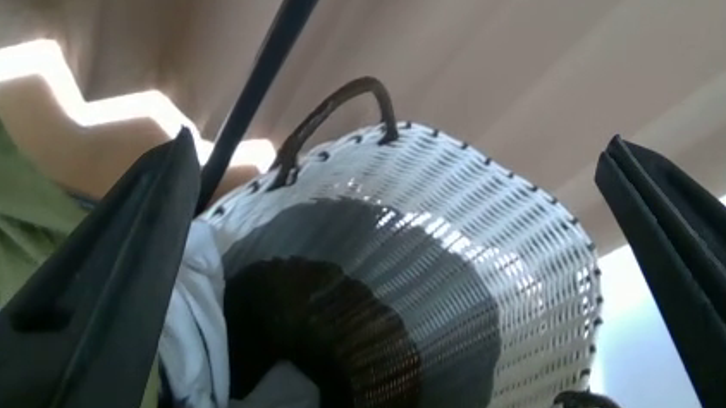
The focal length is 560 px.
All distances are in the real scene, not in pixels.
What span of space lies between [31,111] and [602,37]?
0.795m

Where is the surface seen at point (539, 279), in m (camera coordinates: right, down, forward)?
(0.200, 0.086, 0.636)

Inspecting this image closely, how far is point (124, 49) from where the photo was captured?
31.76 inches

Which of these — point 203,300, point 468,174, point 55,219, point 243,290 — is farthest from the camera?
point 243,290

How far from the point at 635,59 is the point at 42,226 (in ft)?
2.229

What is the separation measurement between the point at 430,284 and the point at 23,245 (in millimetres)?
543

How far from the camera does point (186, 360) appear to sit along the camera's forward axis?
36.1 centimetres

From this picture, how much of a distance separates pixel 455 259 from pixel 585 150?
0.995ft

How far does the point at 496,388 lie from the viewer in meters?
0.604

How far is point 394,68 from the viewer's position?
2.494ft

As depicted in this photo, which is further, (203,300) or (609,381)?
(609,381)

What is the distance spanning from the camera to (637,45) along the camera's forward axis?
672 millimetres

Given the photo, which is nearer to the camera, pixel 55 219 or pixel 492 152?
pixel 55 219

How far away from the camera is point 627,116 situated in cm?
76.7

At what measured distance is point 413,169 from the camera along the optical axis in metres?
0.582

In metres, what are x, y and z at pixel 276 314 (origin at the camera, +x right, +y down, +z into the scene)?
(-0.124, 0.158, 0.807)

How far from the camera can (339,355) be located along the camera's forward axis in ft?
2.730

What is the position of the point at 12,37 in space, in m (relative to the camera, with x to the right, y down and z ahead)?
(-0.517, -0.246, 0.807)

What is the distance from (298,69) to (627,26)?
1.411 feet

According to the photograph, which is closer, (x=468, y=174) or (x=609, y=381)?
(x=468, y=174)

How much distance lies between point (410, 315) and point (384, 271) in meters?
0.077

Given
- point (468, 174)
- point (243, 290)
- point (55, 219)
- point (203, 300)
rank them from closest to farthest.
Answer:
point (55, 219), point (203, 300), point (468, 174), point (243, 290)

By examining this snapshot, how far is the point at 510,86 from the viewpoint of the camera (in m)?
0.755
